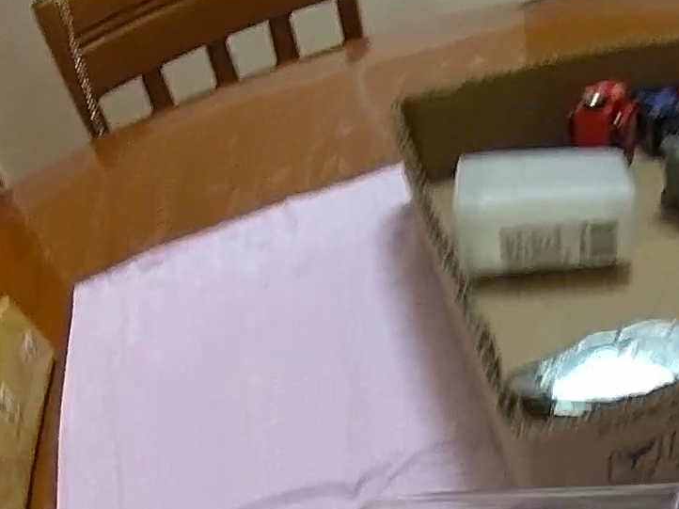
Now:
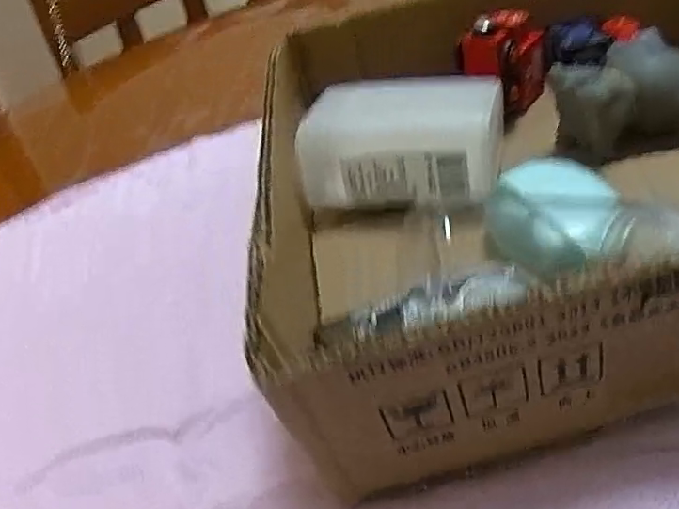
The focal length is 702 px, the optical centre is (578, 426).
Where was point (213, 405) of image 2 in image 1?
[389, 459]
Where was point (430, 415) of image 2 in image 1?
[644, 458]
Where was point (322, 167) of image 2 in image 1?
[479, 235]
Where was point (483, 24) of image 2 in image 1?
[592, 98]
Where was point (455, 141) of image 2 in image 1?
[600, 212]
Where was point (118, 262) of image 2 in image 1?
[237, 322]
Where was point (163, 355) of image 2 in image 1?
[317, 414]
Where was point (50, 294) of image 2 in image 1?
[162, 356]
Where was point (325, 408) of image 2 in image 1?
[570, 458]
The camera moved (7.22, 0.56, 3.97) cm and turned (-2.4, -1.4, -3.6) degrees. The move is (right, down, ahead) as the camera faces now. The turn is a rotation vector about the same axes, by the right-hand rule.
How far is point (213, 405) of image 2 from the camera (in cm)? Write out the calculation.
Match in image 1: (389, 459)
Lens distortion: too large to triangulate
Depth by eye ≈ 25.6 cm
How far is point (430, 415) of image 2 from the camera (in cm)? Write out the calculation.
Match in image 1: (644, 458)
Lens distortion: small
With the camera's turn undone = (644, 458) rotated by (2.4, 1.4, 3.6) degrees = (660, 433)
Parallax in x = 660 - 430 = 230 px
Pixels from centre = 660 - 578 = 82 px
Depth = (focal length * move right - pixels from centre * move ahead) / parallax = (702 * 7.22 - 82 * 3.97) / 230 = (5068.44 - 325.54) / 230 = 4742.9 / 230 = 20.6 cm
